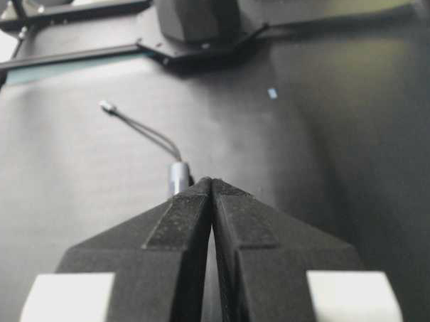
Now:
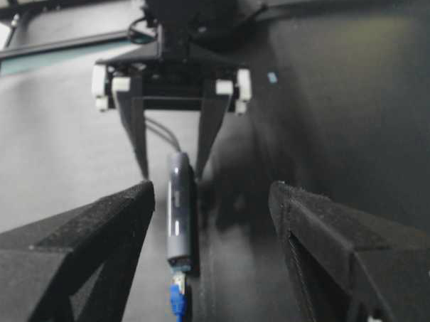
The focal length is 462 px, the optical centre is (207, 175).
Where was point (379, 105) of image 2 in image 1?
[375, 123]
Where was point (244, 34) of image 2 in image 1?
[246, 51]
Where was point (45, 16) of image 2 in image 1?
[52, 29]
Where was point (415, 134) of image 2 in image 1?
[410, 151]
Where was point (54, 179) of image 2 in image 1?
[56, 186]
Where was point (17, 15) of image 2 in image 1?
[25, 28]
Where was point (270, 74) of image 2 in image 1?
[270, 90]
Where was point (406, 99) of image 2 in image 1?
[401, 117]
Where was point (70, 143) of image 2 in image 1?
[73, 151]
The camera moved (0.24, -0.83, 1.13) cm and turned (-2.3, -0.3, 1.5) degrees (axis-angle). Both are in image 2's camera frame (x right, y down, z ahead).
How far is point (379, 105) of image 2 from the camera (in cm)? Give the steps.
In image 1: (375, 123)
Lens distortion: small
Corrected for the turn = (375, 123) rotated by (2.3, 0.3, -1.5) degrees = (377, 100)
Shift in y = 100 - 105 = -5 px, too small to triangulate
Depth by eye ~ 52.0 cm
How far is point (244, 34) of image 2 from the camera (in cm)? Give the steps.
In image 1: (246, 51)
Lens distortion: small
Corrected for the turn = (246, 51) rotated by (2.3, 0.3, -1.5) degrees = (245, 30)
Shift in y = 30 - 34 = -4 px, too small to triangulate
Depth by eye ~ 65.3 cm
